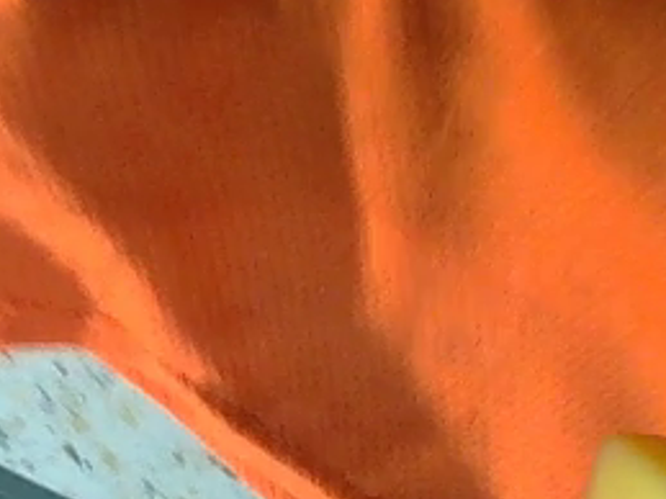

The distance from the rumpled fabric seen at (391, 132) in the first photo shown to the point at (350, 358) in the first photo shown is 3.2 cm.
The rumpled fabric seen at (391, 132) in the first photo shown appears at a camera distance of 10.9 cm.
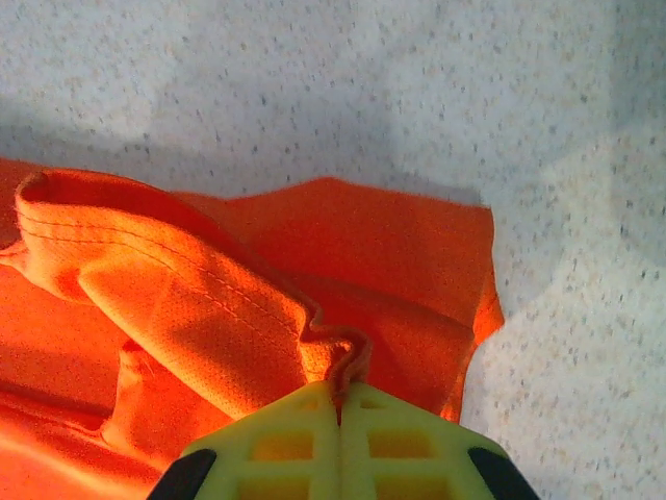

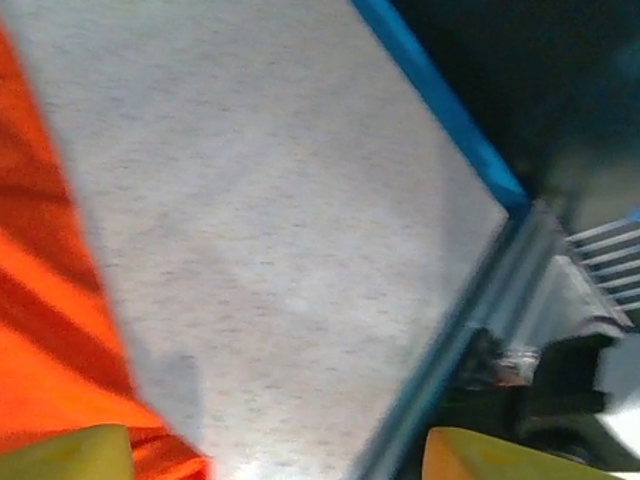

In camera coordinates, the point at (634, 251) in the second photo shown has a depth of 22.0 cm.
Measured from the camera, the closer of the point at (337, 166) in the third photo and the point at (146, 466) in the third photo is the point at (146, 466) in the third photo.
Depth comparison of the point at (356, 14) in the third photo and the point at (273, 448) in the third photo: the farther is the point at (356, 14) in the third photo.
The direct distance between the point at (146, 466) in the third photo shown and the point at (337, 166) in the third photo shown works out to 29.3 cm.
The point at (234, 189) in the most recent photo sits 41.3 cm from the camera.
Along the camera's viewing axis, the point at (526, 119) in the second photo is 23.6 cm out.
